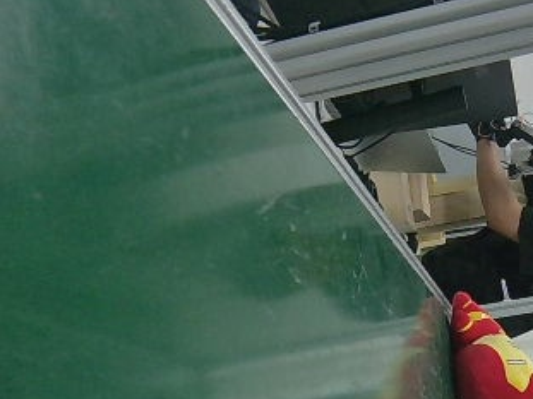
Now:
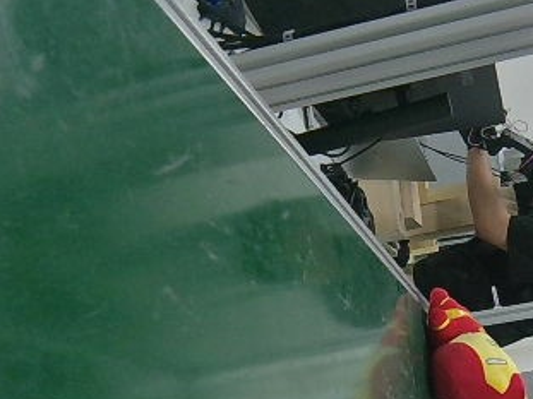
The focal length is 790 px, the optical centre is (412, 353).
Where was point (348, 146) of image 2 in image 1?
[361, 138]
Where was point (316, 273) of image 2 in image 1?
[344, 265]
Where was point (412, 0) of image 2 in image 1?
out of view
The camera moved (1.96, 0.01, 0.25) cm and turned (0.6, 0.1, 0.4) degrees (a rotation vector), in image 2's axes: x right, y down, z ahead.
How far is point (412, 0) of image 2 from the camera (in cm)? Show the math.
Same point in image 1: out of view, so can't triangulate
Estimated depth ≈ 68.6 cm
